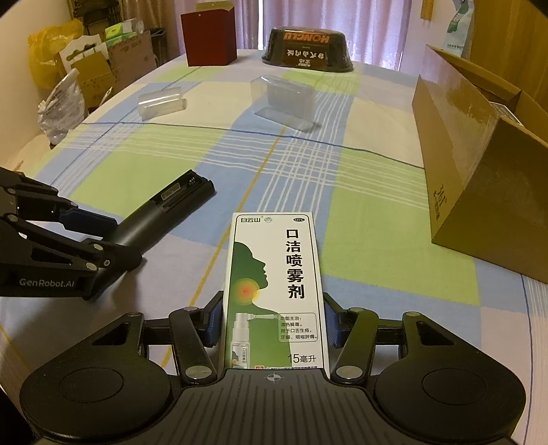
Question: Quick one: the spot at pixel (239,24) nearer the lens than the spot at pixel (357,302)?
Answer: No

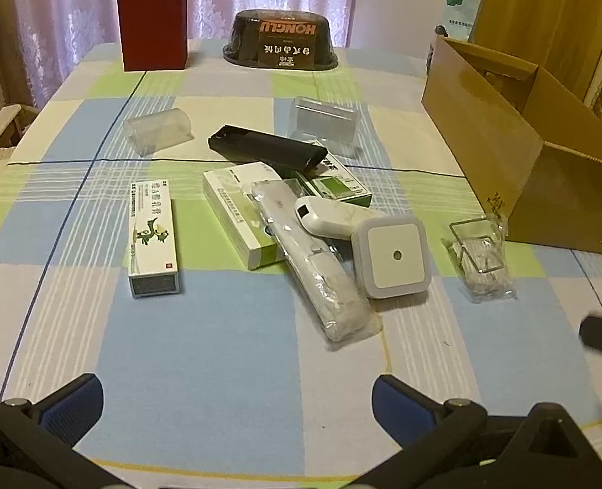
Question: Quick one: the spot at pixel (558,257) nearer the lens than the spot at pixel (303,275)?
Answer: No

